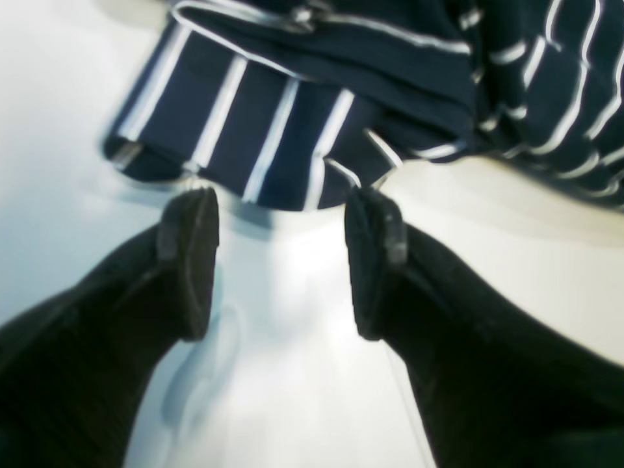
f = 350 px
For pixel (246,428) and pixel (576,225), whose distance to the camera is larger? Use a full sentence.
As for pixel (246,428) and pixel (576,225), the farther away is pixel (576,225).

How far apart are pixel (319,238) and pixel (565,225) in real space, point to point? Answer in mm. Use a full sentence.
The distance separating pixel (319,238) and pixel (565,225) is roughly 155 mm.

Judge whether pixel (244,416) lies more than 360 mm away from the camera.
no

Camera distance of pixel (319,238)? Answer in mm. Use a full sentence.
Pixel (319,238) sits 176 mm from the camera.

